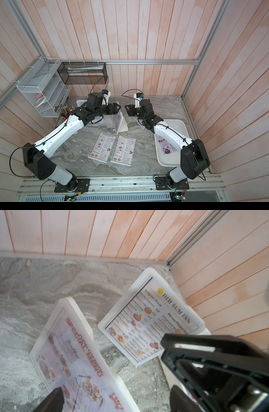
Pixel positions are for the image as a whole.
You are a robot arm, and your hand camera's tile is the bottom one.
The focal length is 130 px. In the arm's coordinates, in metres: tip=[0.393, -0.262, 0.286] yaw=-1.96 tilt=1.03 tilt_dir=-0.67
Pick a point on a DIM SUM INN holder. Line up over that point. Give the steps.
DIM SUM INN holder: pixel (149, 322)
Where the gripper would land: (80, 393)
Offset right in the picture ≈ 0.142 m
Offset up in the picture ≈ 0.135 m
Picture right, in the arm's axes = (cos(yaw), sin(yaw)) = (cos(-1.96), sin(-1.96)) = (-0.379, -0.925)
Picture up, in the arm's axes = (-sin(yaw), cos(yaw)) = (0.925, -0.379)
Move = offset right * picture right + offset up * picture up = 0.142 * (-0.379, -0.925) + 0.135 * (0.925, -0.379) = (0.071, -0.183) m
New position = tip + move = (0.393, -0.262) + (0.071, -0.183) = (0.464, -0.445) m
Length of the move = sqrt(0.071^2 + (-0.183)^2) = 0.196 m
Lined up before moving (within 0.02 m)? 0.196 >= 0.02, so no
